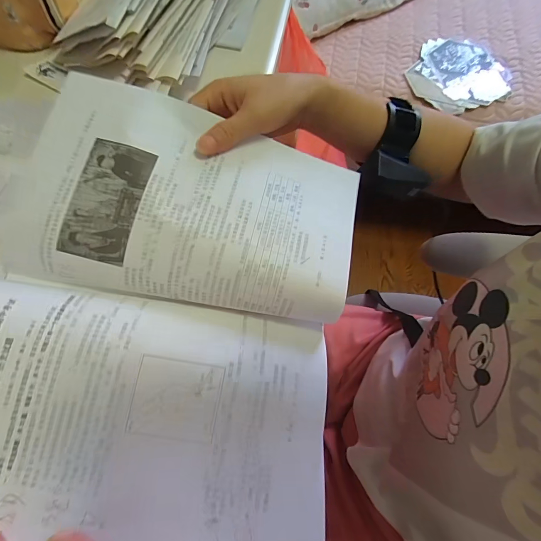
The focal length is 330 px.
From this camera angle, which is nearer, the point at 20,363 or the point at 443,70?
the point at 20,363

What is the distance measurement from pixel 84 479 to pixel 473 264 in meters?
0.475

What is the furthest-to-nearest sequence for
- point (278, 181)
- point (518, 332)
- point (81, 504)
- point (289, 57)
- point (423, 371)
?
point (289, 57) → point (423, 371) → point (278, 181) → point (518, 332) → point (81, 504)

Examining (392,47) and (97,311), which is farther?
(392,47)

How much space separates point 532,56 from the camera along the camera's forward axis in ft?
2.652

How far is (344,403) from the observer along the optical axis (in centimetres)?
48.4

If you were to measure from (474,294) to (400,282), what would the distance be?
84.7 cm

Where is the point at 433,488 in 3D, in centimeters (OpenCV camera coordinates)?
(12.1, 16.2, 24.5)

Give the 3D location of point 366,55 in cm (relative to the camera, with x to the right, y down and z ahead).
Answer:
(23.7, -53.2, 81.2)

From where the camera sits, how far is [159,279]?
0.836ft

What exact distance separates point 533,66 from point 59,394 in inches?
44.41

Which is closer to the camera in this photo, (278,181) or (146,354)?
(146,354)

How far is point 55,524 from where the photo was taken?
199 millimetres

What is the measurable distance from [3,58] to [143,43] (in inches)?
8.12

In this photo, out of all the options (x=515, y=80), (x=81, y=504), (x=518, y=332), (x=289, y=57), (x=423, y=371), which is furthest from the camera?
(x=515, y=80)

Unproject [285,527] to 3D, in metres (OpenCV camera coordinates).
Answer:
(0.010, 0.165, 0.211)

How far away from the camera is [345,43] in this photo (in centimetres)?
82.3

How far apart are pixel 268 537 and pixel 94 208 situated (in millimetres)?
257

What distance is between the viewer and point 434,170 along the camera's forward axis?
0.349 m

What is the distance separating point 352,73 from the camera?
788 millimetres

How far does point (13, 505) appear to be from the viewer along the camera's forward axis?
201 millimetres

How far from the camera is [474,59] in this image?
797 mm

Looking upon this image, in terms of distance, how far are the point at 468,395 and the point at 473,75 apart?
84.7 cm
